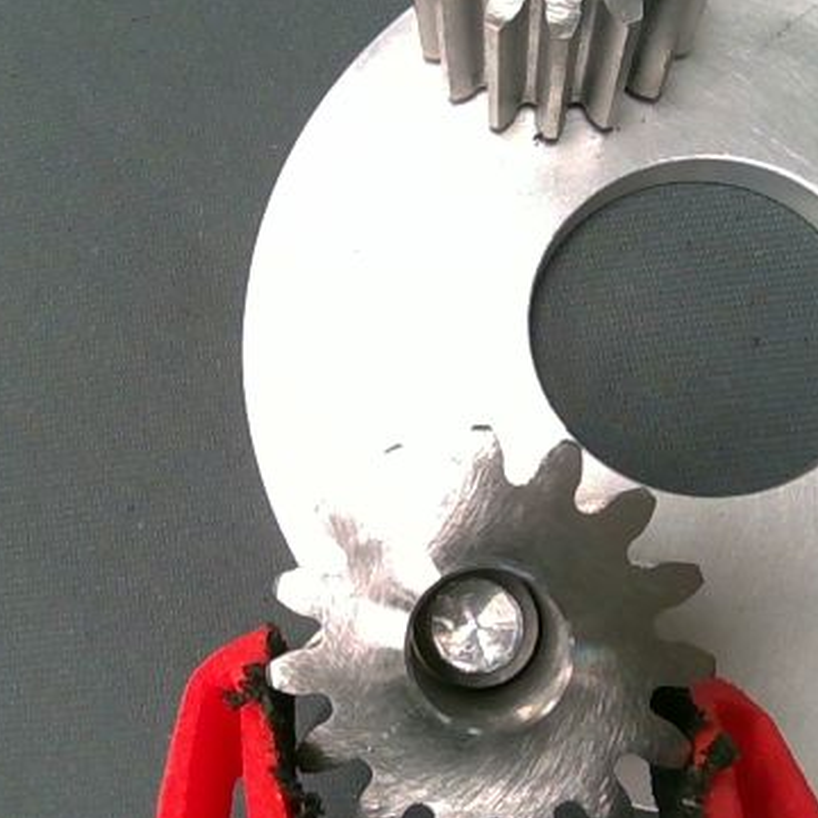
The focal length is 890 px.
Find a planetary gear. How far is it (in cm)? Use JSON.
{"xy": [553, 7], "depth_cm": 10.8}
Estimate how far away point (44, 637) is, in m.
0.137
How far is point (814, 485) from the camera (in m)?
0.123
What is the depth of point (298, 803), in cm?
7.9
